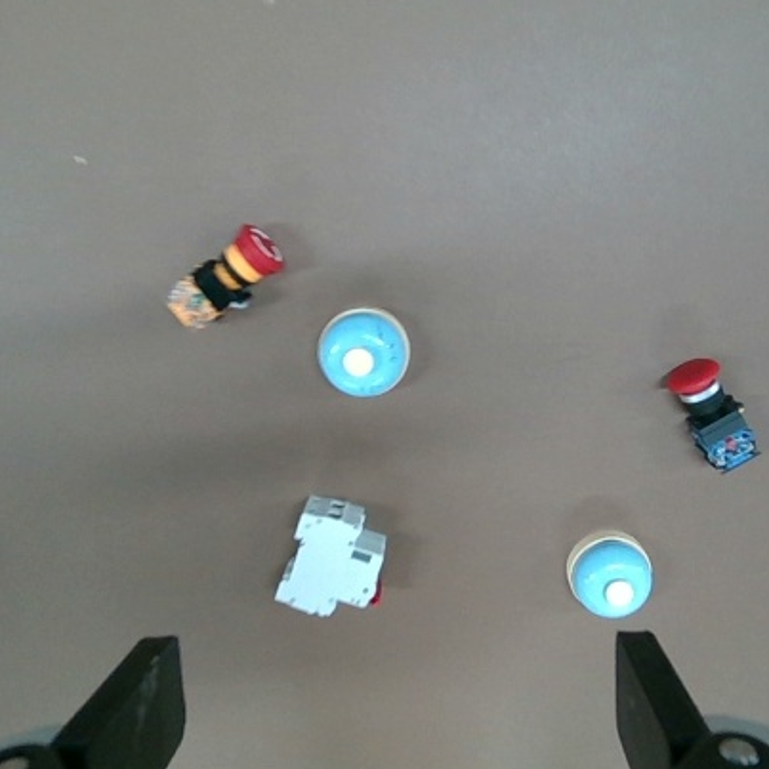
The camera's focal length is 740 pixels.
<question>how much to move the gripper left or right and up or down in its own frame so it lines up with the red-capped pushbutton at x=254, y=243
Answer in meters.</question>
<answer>The alignment correction needed for the red-capped pushbutton at x=254, y=243 in the gripper's own frame is 0.113m to the left and 0.111m up.</answer>
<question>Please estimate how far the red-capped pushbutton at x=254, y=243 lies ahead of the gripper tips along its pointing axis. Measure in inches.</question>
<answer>The fingertips would draw level with the red-capped pushbutton at x=254, y=243 after a forward move of 13.4in.</answer>
